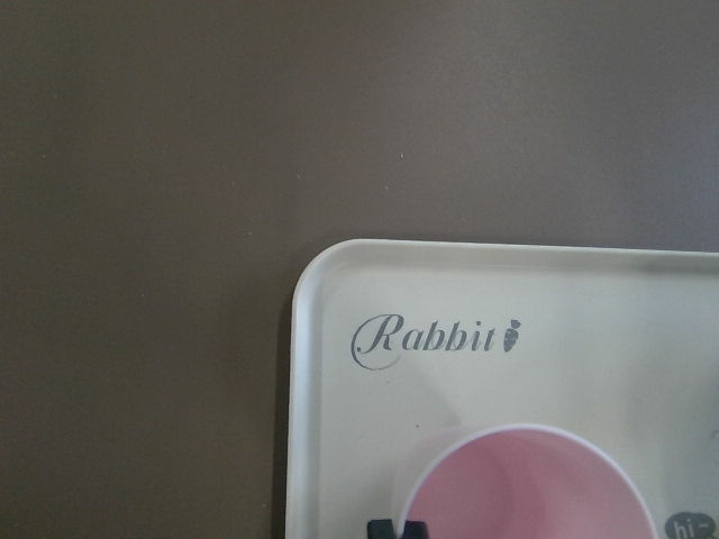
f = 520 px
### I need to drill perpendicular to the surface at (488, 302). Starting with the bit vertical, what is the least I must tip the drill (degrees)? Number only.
0

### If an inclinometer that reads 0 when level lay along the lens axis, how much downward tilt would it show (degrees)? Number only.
77

